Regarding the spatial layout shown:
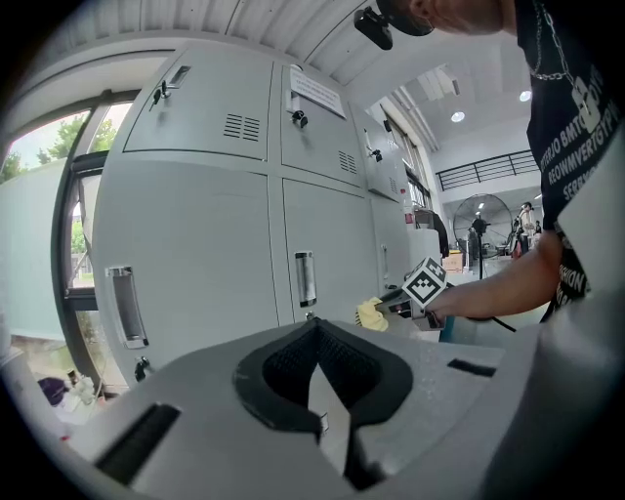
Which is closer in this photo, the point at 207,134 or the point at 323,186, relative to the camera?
the point at 207,134

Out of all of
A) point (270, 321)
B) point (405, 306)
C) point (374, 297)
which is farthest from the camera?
point (374, 297)

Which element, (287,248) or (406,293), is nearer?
(287,248)

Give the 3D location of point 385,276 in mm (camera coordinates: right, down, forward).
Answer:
(236, 92, 452)

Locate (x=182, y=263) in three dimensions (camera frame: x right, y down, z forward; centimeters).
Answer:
(-18.2, 2.0, 16.5)

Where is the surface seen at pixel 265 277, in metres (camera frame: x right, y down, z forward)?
(-0.080, 0.049, 0.237)

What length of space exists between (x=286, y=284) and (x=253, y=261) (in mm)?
73

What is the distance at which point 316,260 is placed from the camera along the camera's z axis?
303 millimetres

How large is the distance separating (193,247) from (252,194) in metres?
0.126

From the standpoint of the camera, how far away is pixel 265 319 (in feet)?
0.754

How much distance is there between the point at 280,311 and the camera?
0.249 meters

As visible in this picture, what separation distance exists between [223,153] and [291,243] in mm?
203

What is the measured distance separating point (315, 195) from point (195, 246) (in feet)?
0.814

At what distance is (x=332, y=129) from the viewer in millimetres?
371

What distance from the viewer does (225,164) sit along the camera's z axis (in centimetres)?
20.8

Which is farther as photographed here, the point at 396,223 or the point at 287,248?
the point at 396,223

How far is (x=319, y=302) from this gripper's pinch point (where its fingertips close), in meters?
0.199

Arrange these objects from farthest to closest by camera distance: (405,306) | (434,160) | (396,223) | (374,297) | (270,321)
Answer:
(434,160)
(396,223)
(374,297)
(405,306)
(270,321)

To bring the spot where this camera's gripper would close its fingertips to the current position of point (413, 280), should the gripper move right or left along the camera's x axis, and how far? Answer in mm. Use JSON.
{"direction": "right", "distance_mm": 198}

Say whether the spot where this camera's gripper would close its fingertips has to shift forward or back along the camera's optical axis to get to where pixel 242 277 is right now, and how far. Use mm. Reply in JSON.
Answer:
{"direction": "forward", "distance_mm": 106}

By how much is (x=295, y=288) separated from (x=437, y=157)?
7.525 m

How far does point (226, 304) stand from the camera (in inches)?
7.74

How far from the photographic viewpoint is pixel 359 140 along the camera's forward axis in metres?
0.448

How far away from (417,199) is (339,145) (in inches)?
152.25

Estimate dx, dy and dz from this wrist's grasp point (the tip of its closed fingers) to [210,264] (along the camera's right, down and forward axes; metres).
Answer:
(-0.157, -0.031, 0.080)

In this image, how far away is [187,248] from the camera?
172mm

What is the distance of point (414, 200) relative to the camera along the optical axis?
2.756 metres
